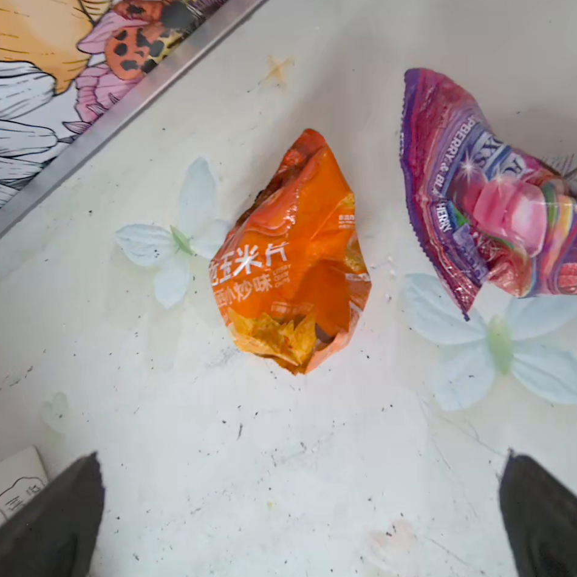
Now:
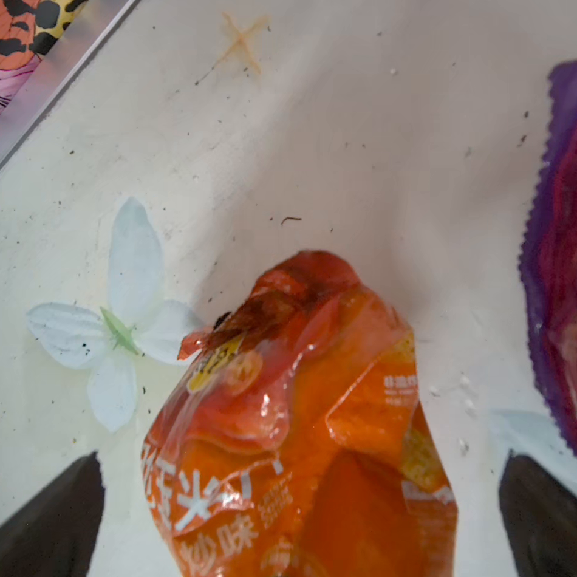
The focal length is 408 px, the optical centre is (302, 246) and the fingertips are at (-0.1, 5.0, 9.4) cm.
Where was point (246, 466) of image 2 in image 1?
[271, 242]
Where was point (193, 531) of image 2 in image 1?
[241, 277]
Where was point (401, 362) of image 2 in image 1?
[347, 208]
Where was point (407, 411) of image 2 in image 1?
[349, 232]
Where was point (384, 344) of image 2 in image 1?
[340, 195]
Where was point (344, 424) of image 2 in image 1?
[319, 243]
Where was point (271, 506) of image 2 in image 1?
[279, 276]
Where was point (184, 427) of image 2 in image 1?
[241, 230]
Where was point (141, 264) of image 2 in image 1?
[201, 197]
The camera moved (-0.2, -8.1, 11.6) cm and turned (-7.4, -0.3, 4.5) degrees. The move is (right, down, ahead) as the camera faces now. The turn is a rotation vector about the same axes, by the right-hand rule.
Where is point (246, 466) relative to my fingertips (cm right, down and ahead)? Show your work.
Same point in image 1: (271, 242)
Lens distortion: small
Without the rotation = (271, 242) rotated by (7.4, 0.3, -4.5) degrees = (271, 191)
Shift in y = 191 - 466 = -275 px
Pixels from centre = 191 - 246 = -55 px
Depth = (focal length · move down - pixels from centre · move ahead) / shift = (408 · (-8.1) - (-55) · 11.6) / (-275) = (-3304.8 - (-638)) / (-275) = -2666.8 / (-275) = 9.7 cm
Right of the camera ≈ -1.3 cm
Down from the camera ≈ 4.9 cm
Offset = (right, down, depth) - fingertips = (-1.3, 4.9, 9.7) - (-0.1, 5.0, 9.4) = (-1.2, -0.1, 0.3) cm
Between the fingers? yes
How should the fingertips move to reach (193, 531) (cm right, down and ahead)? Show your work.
Same point in image 1: (241, 277)
Lens distortion: small
Without the rotation = (241, 277) rotated by (7.4, 0.3, -4.5) degrees = (244, 229)
Shift in y = 229 - 531 = -302 px
Pixels from centre = 229 - 246 = -17 px
Depth = (focal length · move down - pixels from centre · move ahead) / shift = (408 · (-8.1) - (-17) · 11.6) / (-302) = (-3304.8 - (-197.2)) / (-302) = -3107.6 / (-302) = 10.3 cm
Right of the camera ≈ -2.7 cm
Down from the camera ≈ 6.7 cm
Offset = (right, down, depth) - fingertips = (-2.7, 6.7, 10.3) - (-0.1, 5.0, 9.4) = (-2.6, 1.7, 0.9) cm
Between the fingers? no
